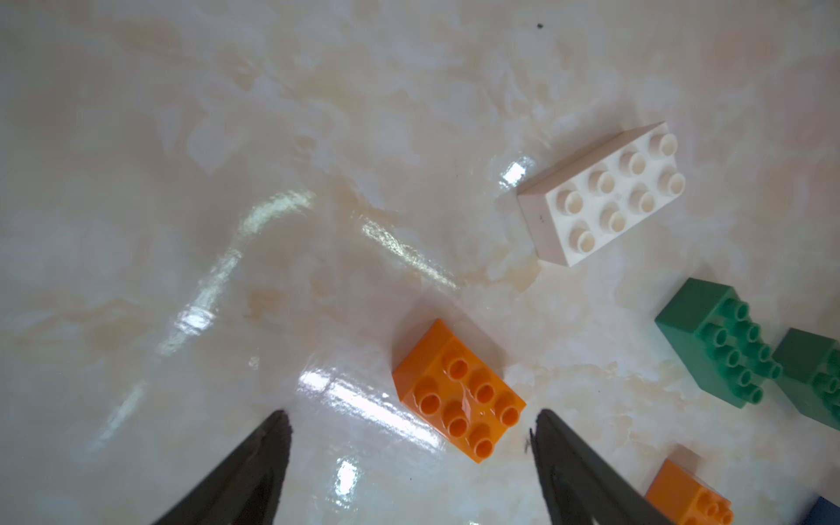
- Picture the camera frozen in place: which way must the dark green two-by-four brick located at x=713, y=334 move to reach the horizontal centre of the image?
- left
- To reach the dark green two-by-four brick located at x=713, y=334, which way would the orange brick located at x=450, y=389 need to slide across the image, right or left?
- right
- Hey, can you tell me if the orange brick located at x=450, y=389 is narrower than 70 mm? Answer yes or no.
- yes
